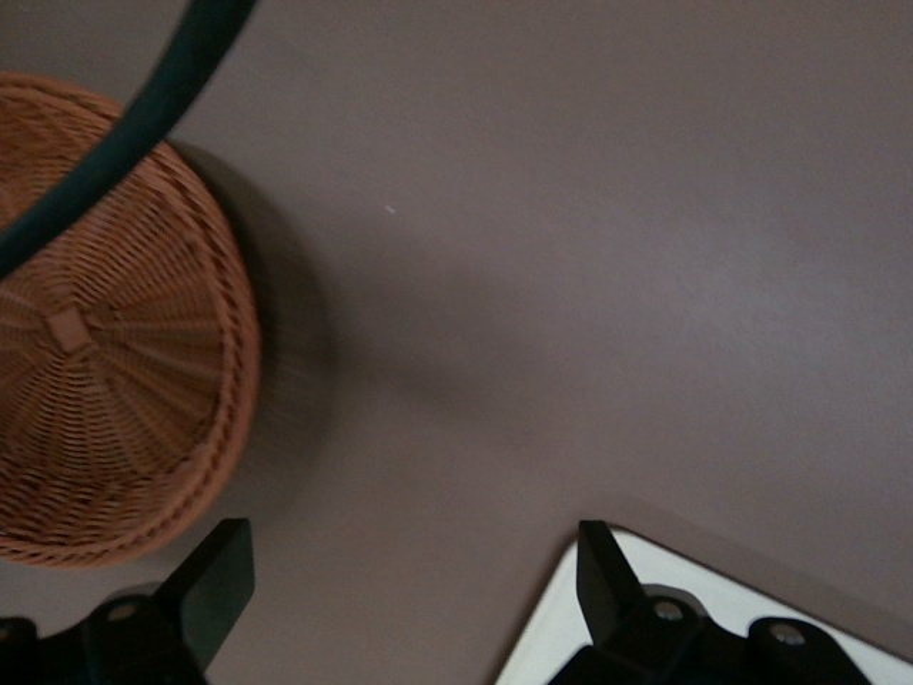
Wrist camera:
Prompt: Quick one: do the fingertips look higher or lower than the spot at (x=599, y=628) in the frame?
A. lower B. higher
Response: B. higher

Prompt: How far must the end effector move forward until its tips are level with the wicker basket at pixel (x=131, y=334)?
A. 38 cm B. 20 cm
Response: B. 20 cm

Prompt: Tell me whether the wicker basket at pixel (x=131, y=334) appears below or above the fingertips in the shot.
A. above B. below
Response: A. above

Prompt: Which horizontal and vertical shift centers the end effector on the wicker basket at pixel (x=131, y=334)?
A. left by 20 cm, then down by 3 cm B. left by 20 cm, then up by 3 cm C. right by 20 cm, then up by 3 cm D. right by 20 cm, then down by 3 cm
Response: B. left by 20 cm, then up by 3 cm

